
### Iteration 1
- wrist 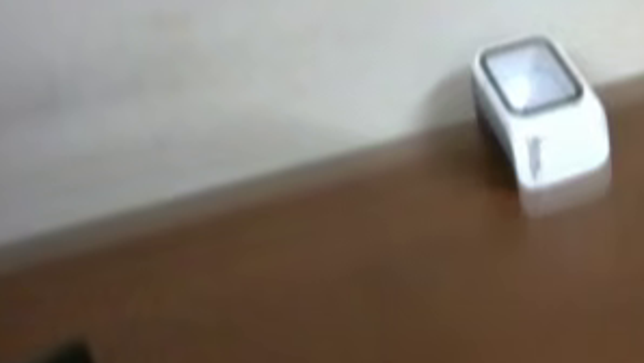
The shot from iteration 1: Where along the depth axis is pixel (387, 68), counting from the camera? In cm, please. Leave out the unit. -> 66.9

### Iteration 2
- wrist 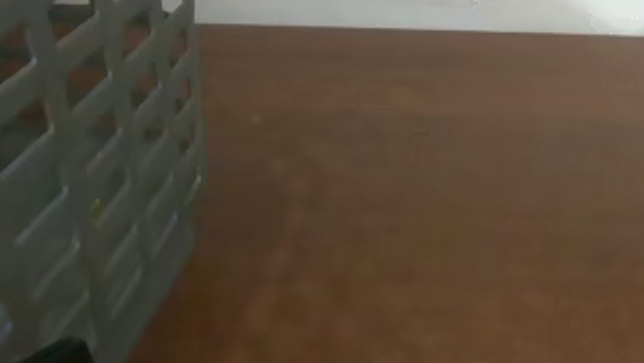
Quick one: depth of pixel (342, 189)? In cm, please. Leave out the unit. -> 43.2
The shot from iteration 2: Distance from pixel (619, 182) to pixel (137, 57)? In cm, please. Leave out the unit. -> 28.2
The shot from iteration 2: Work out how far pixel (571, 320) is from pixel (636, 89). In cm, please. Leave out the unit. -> 25.4
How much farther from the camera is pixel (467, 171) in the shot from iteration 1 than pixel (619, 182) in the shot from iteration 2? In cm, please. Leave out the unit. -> 23.6
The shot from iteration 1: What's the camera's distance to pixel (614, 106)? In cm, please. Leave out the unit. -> 67.2
